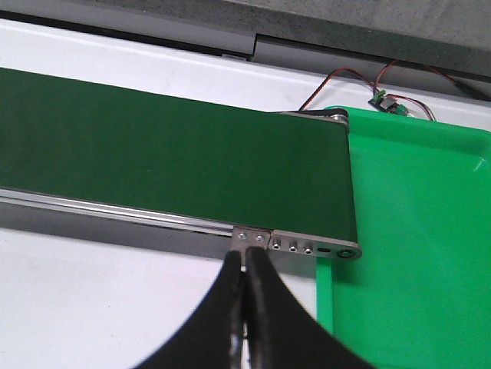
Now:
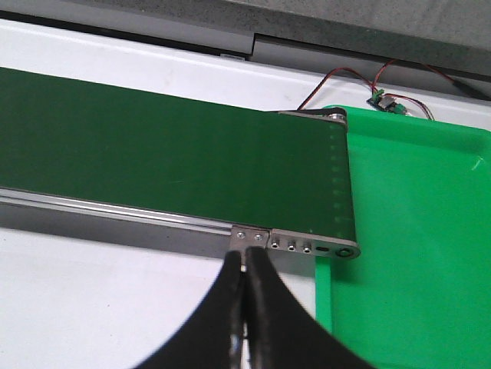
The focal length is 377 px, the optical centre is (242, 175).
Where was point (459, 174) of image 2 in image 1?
[460, 175]
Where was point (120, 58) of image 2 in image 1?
[121, 58]
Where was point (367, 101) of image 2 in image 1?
[369, 102]
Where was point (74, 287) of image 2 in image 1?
[75, 287]
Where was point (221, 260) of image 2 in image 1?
[221, 261]
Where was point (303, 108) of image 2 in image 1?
[304, 108]
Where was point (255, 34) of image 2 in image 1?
[257, 34]
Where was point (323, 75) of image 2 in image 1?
[324, 76]
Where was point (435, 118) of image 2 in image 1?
[436, 119]
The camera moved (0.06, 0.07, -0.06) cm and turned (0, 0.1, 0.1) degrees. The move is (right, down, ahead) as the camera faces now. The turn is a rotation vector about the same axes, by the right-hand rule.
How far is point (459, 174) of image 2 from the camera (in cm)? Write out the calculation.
In image 1: (460, 175)
Lens distortion: small
Without the rotation = (460, 175) rotated by (0, -0.1, -0.1) degrees = (459, 175)
Shift in y = 175 - 174 = 1 px, too small to triangulate
Depth by eye ≈ 48.0 cm
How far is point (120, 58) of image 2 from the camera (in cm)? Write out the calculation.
In image 1: (121, 58)
Lens distortion: small
Without the rotation = (121, 58) rotated by (0, -0.1, -0.1) degrees = (120, 58)
Shift in x = 120 - 120 = 0 px, too small to triangulate
Depth by eye ≈ 54.5 cm
